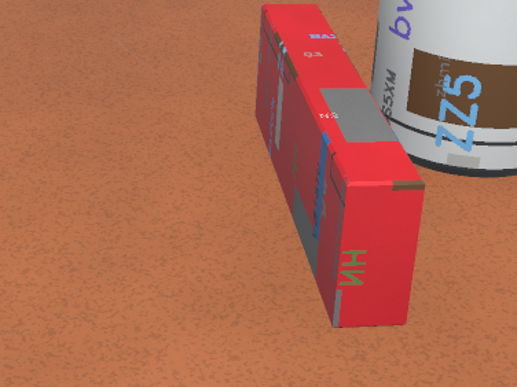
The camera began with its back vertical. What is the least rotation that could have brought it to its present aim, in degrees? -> 28 degrees
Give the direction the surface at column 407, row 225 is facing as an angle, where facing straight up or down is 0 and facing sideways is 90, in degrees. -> 90 degrees
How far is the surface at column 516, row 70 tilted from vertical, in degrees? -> 0 degrees
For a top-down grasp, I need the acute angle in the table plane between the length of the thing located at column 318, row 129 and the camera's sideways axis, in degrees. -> 81 degrees
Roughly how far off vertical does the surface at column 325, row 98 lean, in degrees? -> 90 degrees
